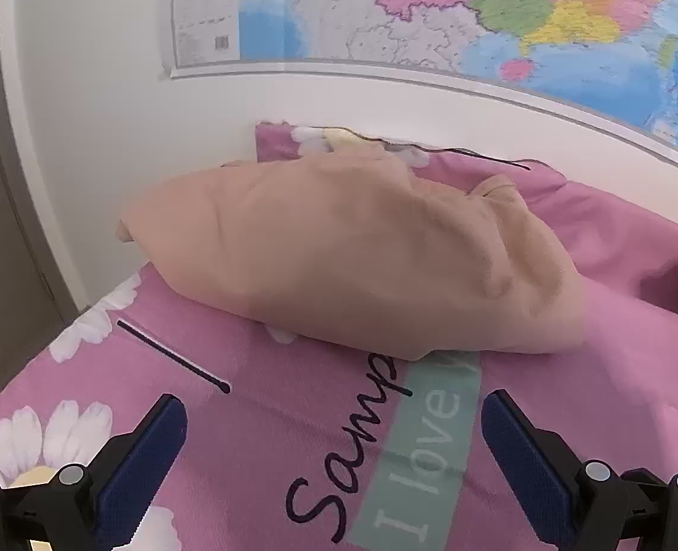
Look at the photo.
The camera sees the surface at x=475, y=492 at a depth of 166 millimetres.
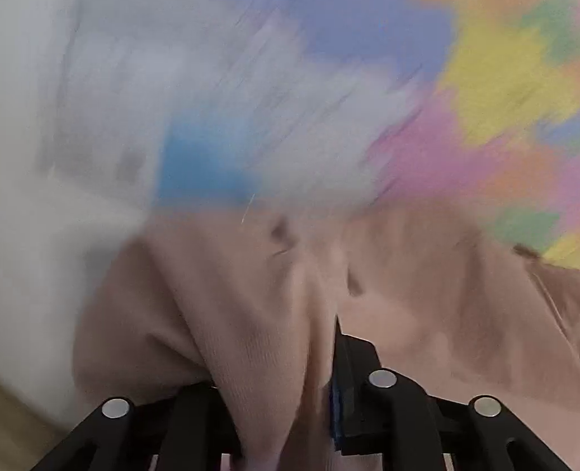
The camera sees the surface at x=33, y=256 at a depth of 389 millimetres.
